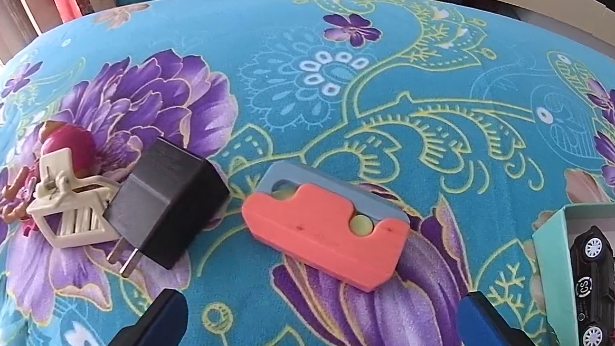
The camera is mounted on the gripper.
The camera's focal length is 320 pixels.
pos of the black charger relative to cam, x right, y up, z backward, in centimetres (-6.4, -0.5, -12.8)
